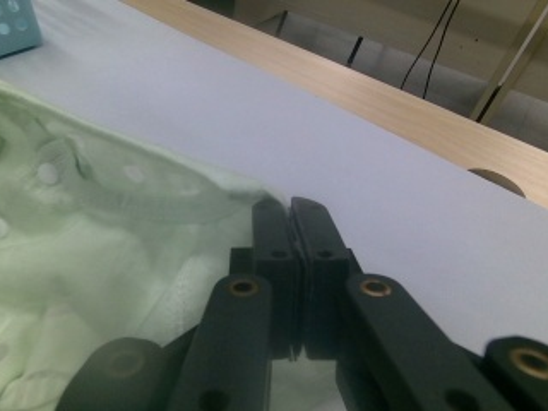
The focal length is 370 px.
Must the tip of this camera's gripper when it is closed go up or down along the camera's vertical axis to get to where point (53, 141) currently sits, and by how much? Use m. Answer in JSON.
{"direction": "up", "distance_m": 0.032}

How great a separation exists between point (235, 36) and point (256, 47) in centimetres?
3.3

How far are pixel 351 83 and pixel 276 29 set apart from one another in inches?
67.69

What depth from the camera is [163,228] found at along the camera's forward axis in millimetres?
138

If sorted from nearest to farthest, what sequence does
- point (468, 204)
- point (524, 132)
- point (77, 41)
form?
point (468, 204) < point (77, 41) < point (524, 132)

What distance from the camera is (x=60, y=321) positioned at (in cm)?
14.7

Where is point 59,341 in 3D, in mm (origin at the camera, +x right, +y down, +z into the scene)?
(-86, 54, 143)

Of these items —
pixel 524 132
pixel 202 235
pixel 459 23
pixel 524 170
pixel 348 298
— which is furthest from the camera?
pixel 524 132

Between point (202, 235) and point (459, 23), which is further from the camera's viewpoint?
point (459, 23)

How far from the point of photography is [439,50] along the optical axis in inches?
48.71

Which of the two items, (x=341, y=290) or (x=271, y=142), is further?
(x=271, y=142)

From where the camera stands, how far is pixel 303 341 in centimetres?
7.9

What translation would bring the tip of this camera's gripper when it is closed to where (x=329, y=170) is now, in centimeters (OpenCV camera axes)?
(3.5, -3.0, 14.5)

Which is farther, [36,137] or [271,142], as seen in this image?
[271,142]

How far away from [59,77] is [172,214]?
25.2cm

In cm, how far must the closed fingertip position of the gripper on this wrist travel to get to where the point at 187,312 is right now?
4.8

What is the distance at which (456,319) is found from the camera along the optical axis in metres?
0.193

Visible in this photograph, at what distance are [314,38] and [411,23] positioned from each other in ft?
2.423

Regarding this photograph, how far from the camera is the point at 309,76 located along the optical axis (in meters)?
0.381

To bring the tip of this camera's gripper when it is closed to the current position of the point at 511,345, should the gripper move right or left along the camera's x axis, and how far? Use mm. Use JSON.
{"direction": "right", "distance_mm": 33}

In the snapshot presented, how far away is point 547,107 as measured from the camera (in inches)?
54.47

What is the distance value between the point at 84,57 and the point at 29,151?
21.9cm

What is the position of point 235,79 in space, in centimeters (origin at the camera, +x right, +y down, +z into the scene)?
(-3.4, -11.1, 32.6)

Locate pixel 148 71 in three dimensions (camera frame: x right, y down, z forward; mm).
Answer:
(-112, -119, 323)

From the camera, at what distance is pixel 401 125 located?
0.339m

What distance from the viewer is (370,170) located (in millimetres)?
262

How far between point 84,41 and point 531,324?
1.348ft
